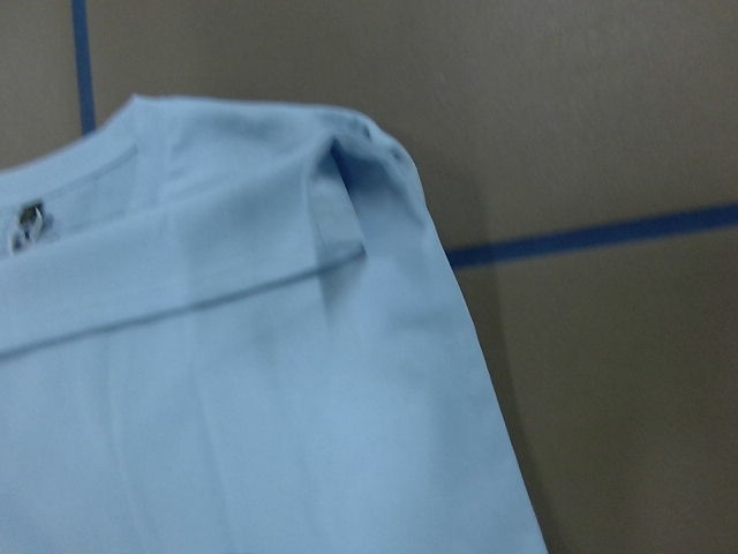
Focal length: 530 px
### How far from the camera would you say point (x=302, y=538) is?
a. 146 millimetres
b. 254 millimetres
b

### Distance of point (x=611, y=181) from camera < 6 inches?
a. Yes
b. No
b

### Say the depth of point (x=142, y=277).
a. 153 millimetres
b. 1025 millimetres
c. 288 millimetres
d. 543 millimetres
c

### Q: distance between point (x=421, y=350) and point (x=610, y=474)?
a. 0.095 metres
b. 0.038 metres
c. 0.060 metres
a

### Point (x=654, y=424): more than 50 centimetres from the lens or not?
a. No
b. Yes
a

